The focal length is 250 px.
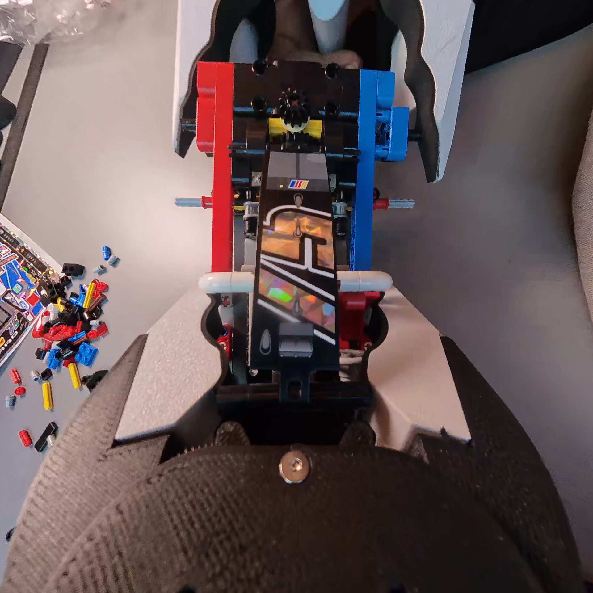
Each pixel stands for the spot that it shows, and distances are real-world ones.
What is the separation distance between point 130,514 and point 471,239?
0.20 m

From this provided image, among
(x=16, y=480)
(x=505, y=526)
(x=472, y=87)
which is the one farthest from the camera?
(x=16, y=480)

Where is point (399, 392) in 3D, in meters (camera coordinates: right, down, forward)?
(0.029, 0.027, 0.069)

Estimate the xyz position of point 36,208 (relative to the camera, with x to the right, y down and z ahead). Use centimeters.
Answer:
(-29.3, -9.9, 28.0)

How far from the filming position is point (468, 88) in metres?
0.18

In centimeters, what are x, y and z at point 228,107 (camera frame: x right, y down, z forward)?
(-3.0, -8.3, 10.9)

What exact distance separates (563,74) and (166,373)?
290 millimetres

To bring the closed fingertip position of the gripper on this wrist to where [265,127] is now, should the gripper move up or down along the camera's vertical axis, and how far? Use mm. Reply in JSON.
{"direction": "up", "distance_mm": 59}

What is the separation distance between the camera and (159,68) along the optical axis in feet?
0.91

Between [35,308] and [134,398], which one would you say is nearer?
[134,398]

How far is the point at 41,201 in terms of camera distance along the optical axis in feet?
0.92

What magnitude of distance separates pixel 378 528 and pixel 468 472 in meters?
0.03

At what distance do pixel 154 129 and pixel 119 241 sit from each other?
0.12 meters

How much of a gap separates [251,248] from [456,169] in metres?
0.16

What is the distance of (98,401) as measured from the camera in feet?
0.22

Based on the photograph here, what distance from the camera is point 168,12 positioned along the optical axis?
0.960 ft

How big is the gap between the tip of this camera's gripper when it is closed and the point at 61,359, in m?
0.22

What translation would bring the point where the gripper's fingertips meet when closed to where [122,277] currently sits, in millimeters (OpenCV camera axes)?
(-160, -3, 76)

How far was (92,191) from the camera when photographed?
0.26m

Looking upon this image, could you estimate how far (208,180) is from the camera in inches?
8.91

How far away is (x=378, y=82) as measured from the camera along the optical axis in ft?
0.36

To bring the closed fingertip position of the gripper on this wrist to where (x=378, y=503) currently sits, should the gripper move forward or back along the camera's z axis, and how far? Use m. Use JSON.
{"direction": "back", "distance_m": 0.107}

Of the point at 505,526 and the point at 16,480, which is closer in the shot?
the point at 505,526

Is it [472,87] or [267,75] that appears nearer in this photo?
[267,75]

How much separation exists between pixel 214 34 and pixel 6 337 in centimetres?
32.4

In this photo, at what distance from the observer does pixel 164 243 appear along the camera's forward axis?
22.4cm

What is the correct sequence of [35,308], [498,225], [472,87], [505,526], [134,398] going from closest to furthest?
1. [505,526]
2. [134,398]
3. [498,225]
4. [472,87]
5. [35,308]
